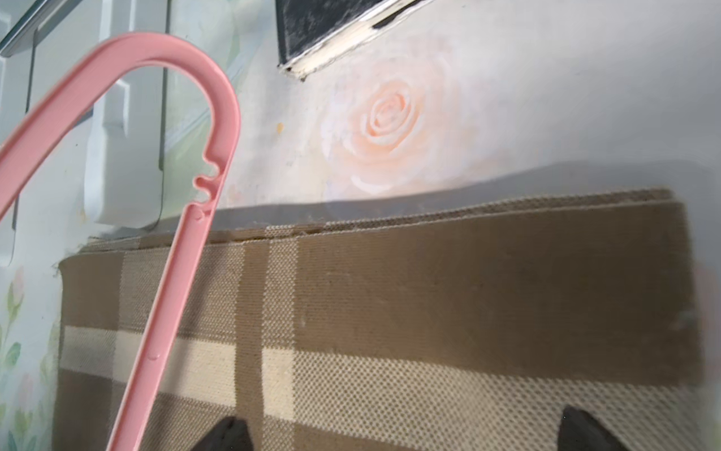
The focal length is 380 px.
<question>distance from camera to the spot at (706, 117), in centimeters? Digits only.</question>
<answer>12.6</answer>
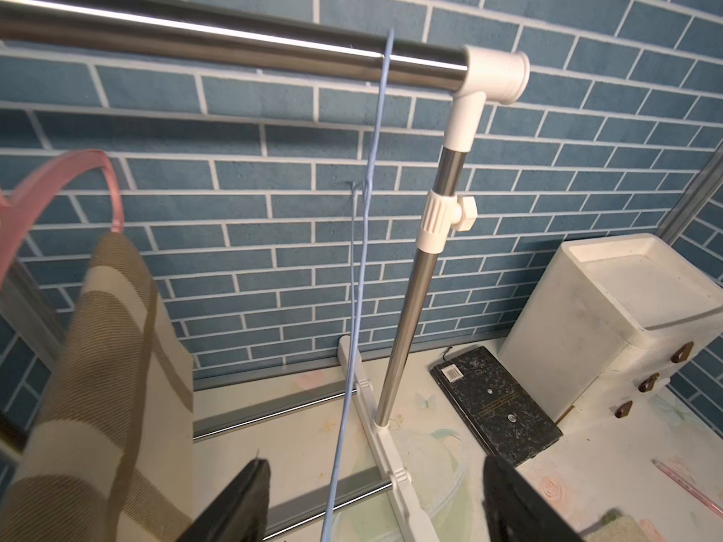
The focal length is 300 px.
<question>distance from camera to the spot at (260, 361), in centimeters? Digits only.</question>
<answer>62.1</answer>
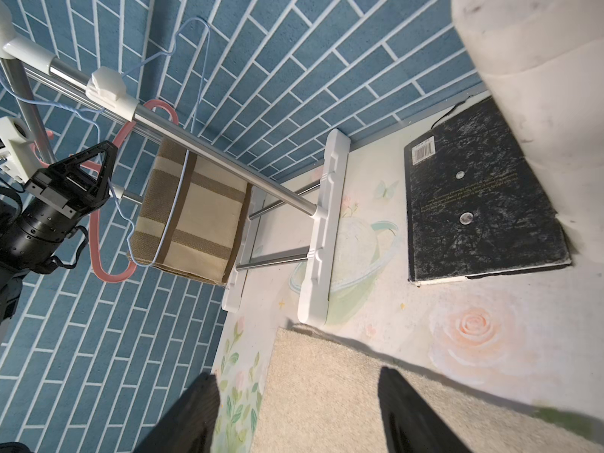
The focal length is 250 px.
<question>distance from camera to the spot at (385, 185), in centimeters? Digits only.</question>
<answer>45.7</answer>
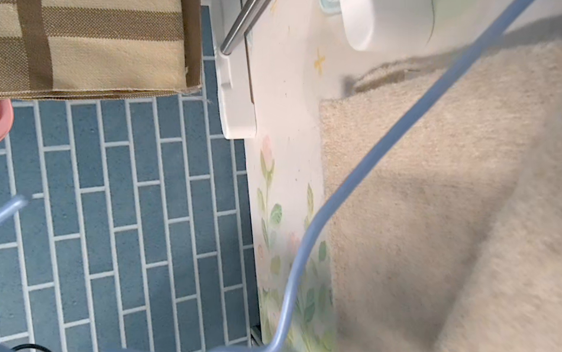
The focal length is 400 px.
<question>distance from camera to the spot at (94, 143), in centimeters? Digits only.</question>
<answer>62.3</answer>
